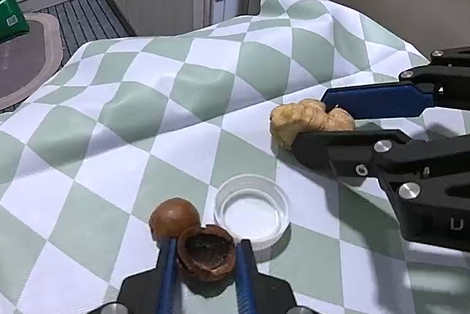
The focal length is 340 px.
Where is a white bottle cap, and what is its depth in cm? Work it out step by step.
Location: (252, 209)
Edge pixels: (220, 187), (285, 230)
Size in pixels = √((285 − 220)² + (230 − 187)²) = 78 px
True size ≈ 3.2 cm
Distance from the camera = focal length × true size / size in pixels = 340 × 3.2 / 78 = 13.9 cm
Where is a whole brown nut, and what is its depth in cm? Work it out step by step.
Location: (173, 218)
Edge pixels: (150, 230), (195, 207)
Size in pixels = √((195 − 150)² + (230 − 207)²) = 51 px
True size ≈ 1.9 cm
Distance from the camera = focal length × true size / size in pixels = 340 × 1.9 / 51 = 12.7 cm
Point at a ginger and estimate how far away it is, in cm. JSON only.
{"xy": [306, 121], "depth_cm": 14.4}
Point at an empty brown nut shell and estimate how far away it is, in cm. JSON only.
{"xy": [207, 252], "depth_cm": 12.3}
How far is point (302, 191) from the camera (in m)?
0.14
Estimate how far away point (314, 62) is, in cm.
18.5
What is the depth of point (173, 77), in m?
0.17
